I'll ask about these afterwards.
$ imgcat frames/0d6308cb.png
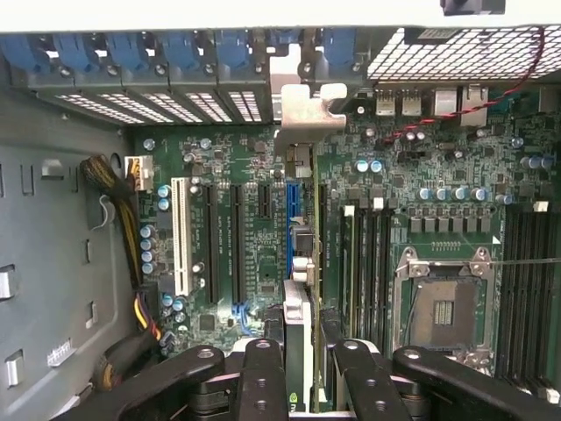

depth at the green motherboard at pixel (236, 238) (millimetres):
253
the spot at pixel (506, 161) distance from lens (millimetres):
253
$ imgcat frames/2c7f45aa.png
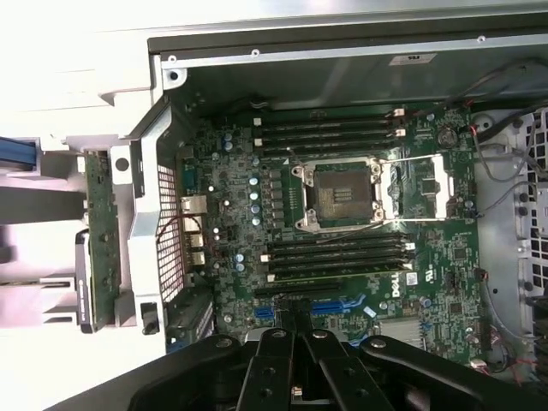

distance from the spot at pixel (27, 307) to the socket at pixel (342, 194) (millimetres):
361
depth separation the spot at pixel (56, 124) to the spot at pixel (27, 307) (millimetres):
121
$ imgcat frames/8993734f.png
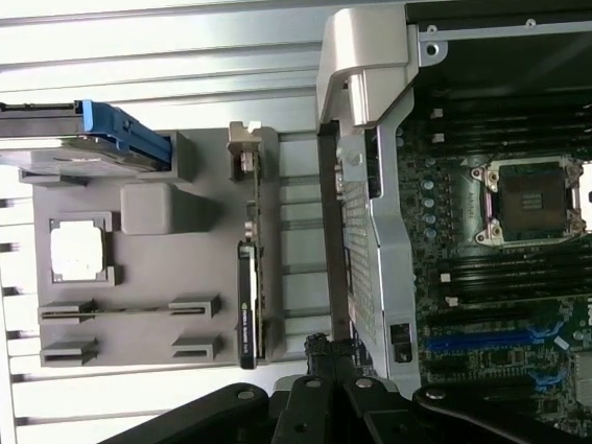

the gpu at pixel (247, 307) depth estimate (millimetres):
291
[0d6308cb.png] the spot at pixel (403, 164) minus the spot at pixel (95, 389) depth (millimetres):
54
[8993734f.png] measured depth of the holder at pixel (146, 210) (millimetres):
226
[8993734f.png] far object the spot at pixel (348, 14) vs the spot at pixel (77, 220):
spot at pixel (77, 220)
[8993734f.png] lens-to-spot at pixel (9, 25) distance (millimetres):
379
